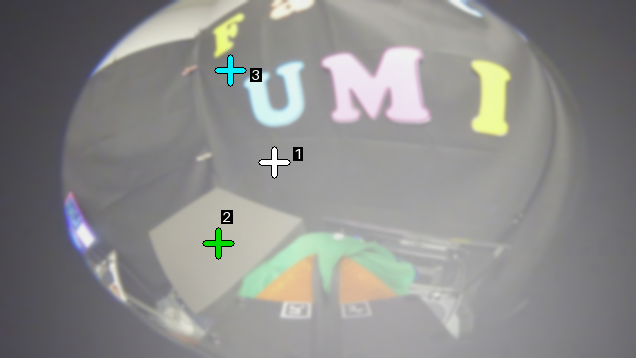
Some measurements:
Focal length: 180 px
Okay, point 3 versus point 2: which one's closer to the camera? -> It looks like point 2 is nearer.
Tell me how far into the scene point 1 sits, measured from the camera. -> About 35.0 inches.
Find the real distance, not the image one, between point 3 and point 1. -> About 25.4 inches apart.
